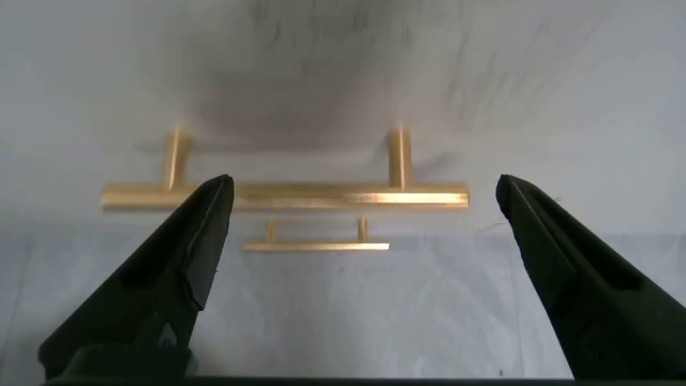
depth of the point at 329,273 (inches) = 19.9
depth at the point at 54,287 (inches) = 19.8
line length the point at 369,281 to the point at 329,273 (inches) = 2.3
